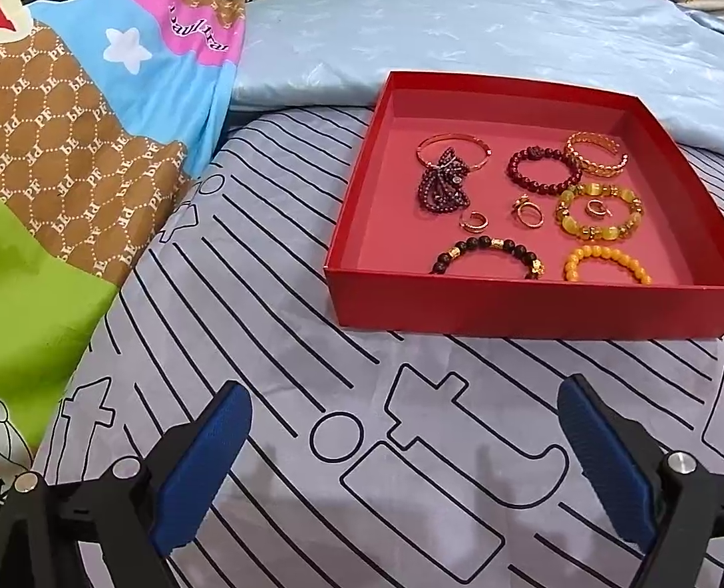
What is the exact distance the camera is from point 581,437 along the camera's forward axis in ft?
0.29

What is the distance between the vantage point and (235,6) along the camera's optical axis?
0.48 m

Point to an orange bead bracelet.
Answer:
(605, 263)

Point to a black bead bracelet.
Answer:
[488,255]

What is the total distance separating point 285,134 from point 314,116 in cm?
3.8

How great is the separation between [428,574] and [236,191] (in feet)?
0.95

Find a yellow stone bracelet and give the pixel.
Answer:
[601, 213]

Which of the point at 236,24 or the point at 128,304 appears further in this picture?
the point at 236,24

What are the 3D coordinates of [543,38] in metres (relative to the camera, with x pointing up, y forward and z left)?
(0.329, 0.415, -0.229)

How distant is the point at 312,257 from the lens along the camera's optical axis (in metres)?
0.26

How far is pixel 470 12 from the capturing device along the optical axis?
1.604 ft

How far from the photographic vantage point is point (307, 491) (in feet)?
0.56

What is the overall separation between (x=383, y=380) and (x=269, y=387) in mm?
59

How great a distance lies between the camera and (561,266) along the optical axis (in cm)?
23.2

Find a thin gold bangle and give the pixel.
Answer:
[454,147]

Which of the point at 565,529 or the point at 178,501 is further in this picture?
the point at 565,529

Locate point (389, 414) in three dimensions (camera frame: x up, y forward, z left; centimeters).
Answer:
(-5.8, 19.0, -1.2)

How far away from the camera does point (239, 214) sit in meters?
0.29

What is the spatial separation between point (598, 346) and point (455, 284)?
0.10 metres

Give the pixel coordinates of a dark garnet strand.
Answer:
(444,189)

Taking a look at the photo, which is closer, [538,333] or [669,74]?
[538,333]

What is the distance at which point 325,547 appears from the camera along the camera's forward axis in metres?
0.15

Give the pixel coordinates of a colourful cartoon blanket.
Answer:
[2,99]
